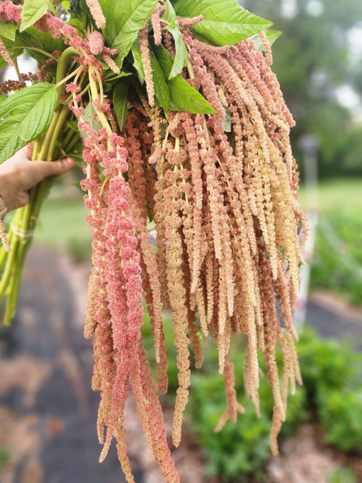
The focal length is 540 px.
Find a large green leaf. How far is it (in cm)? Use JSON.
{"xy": [181, 88], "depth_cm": 76.5}
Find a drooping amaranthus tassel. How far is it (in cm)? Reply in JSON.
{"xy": [147, 64], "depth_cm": 75.3}
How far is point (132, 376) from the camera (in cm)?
74.9
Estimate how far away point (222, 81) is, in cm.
79.7
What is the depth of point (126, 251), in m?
0.72
